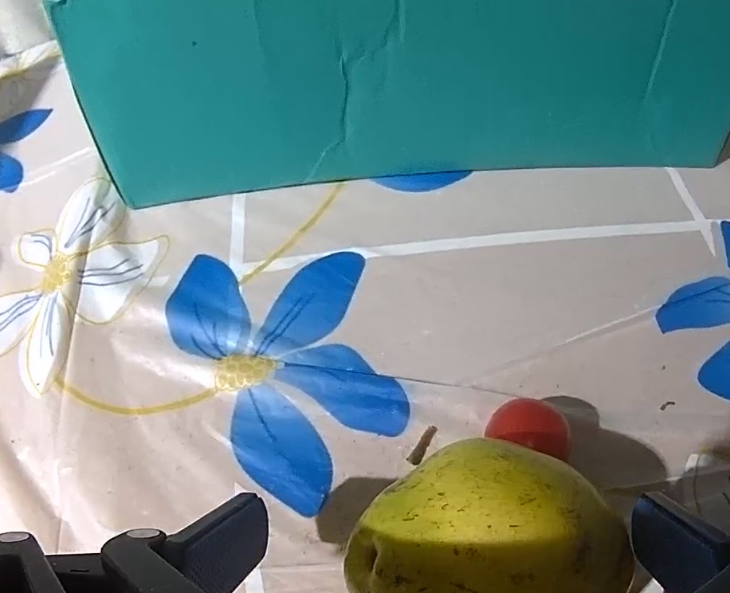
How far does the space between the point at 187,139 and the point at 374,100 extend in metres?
0.076

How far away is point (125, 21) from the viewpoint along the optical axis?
18.3 cm

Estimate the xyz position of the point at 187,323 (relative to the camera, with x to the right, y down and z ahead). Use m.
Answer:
(-0.067, 0.009, 0.218)

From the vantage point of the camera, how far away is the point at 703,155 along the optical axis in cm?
24.7

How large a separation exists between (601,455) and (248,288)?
14.1cm

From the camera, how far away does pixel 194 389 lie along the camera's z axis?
7.94 inches

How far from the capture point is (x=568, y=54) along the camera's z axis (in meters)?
0.206

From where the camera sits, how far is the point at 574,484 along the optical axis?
11.6 cm

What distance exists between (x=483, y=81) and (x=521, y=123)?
0.028 m

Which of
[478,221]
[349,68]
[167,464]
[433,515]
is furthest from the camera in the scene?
[478,221]

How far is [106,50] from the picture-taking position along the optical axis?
0.629ft

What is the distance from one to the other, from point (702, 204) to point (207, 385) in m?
0.224

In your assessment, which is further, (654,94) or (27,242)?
(27,242)

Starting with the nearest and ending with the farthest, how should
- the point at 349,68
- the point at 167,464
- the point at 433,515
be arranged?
1. the point at 433,515
2. the point at 167,464
3. the point at 349,68

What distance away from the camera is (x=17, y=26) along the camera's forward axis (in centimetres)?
36.3

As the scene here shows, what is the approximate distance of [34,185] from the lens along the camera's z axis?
28.0 cm

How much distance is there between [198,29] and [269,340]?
0.115 meters

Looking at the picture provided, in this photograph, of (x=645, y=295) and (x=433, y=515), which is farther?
(x=645, y=295)

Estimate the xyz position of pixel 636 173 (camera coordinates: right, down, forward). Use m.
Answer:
(0.124, -0.060, 0.253)

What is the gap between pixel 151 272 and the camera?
0.236 m

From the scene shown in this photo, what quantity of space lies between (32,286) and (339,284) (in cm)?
14.1

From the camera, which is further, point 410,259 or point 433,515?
point 410,259

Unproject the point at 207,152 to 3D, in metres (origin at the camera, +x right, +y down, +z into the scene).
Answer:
(-0.066, -0.060, 0.237)
